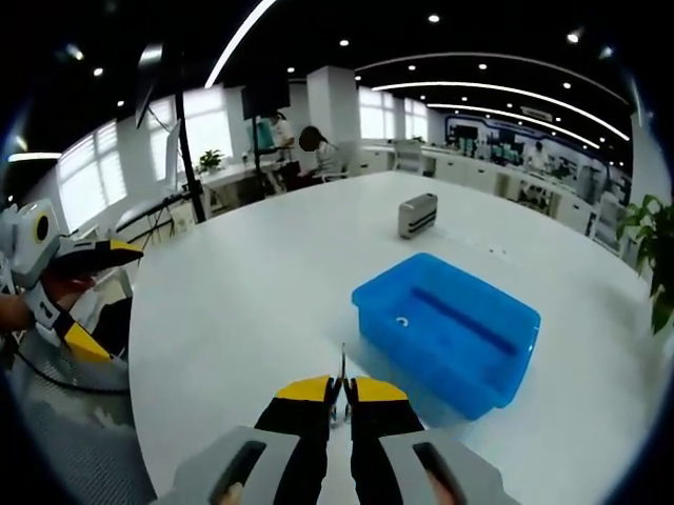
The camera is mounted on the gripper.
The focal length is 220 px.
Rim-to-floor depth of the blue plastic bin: 4.8 cm
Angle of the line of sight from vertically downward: 61 deg
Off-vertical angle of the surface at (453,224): 90 deg
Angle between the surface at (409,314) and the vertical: 87 deg
